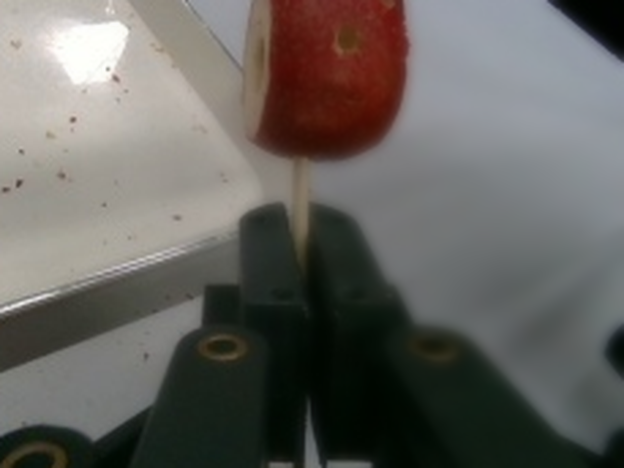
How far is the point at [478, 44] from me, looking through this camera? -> about 34.3 cm
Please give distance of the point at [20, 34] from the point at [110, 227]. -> about 8.4 cm
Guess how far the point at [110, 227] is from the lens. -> about 15.7 cm
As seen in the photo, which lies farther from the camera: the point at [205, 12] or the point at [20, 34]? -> the point at [205, 12]
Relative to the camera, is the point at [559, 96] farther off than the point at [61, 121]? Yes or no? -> yes
